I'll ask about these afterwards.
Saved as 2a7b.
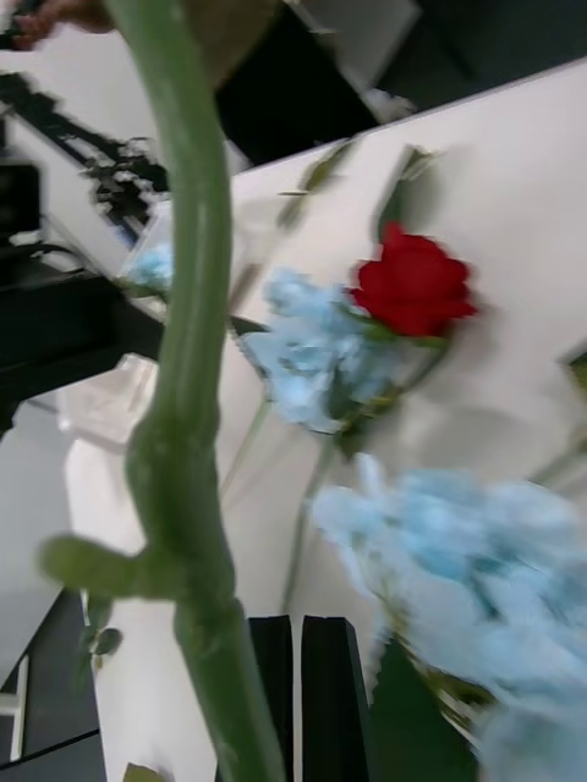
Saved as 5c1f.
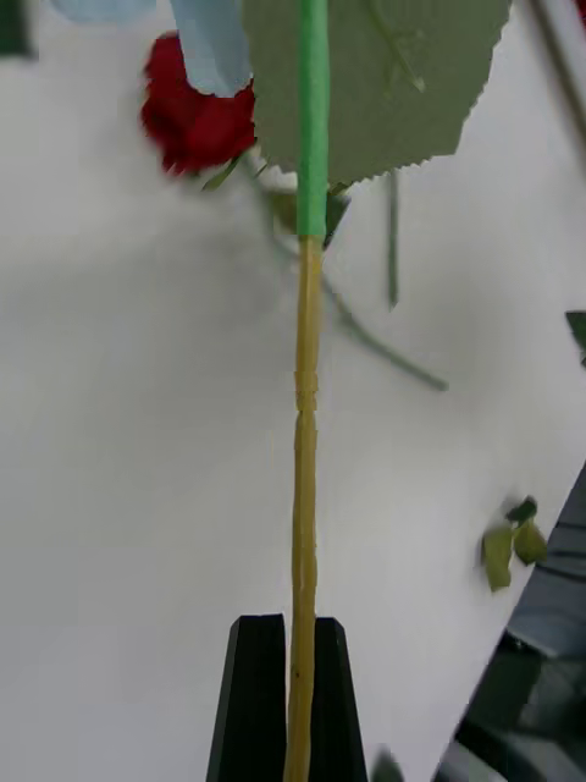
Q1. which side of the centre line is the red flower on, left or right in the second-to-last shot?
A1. right

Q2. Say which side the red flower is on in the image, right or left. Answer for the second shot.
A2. left

